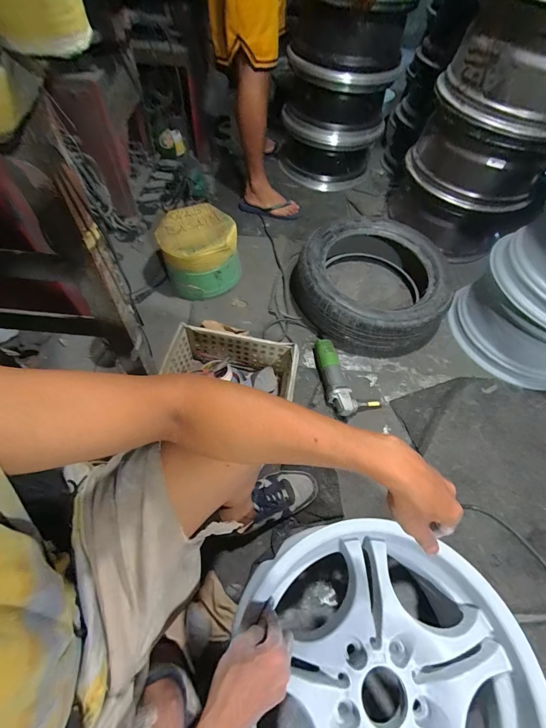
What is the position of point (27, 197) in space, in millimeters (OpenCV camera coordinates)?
(-304, -206, 388)

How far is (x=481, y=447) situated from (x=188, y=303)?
100.7cm

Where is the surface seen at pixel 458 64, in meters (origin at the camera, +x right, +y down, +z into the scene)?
(0.551, -0.892, 0.934)

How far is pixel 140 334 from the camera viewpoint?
26.63 inches

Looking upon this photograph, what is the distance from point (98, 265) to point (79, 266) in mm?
27

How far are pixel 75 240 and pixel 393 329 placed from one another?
774 millimetres

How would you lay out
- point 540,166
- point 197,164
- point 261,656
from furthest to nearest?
point 197,164
point 540,166
point 261,656

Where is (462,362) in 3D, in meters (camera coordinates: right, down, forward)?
(0.617, -0.004, 1.020)

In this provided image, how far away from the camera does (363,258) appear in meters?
1.216

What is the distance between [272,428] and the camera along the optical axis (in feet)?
0.972

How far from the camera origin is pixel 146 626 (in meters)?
0.394

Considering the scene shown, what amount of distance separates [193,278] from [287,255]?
1.326ft

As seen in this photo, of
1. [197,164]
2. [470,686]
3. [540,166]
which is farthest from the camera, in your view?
[197,164]

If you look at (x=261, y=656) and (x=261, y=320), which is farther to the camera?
(x=261, y=320)

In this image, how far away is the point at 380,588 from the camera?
520 millimetres

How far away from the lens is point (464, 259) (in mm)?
1294

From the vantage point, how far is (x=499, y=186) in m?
1.037

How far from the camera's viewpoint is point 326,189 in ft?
5.075

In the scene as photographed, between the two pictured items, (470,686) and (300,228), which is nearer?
(470,686)

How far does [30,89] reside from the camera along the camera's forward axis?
31.2cm

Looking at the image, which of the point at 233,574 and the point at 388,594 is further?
the point at 233,574

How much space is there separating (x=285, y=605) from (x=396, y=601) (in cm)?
26.6

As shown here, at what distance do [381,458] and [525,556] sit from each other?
75.8cm
